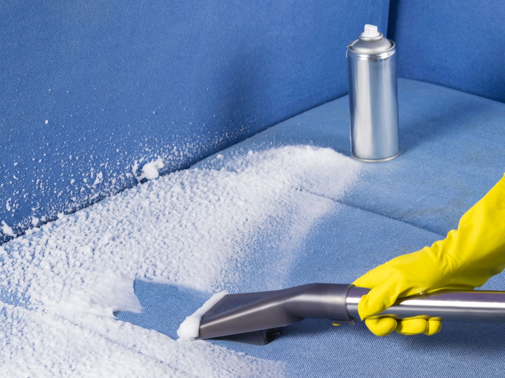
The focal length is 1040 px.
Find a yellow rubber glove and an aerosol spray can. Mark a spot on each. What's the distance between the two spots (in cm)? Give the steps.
Yellow rubber glove: at (458, 256), depth ~ 120.7 cm
Aerosol spray can: at (373, 97), depth ~ 158.1 cm
Offset in the image plane ~ 24.4 cm
Depth offset = 158.1 - 120.7 = 37.4 cm
Straight-line distance = sqrt(offset in the image plane**2 + depth offset**2) = sqrt(24.4**2 + 37.4**2) = 44.7 cm
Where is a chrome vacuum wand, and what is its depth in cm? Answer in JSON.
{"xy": [344, 303], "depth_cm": 116.9}
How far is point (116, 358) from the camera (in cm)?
119.2
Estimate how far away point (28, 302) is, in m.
1.294
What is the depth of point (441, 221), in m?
1.419
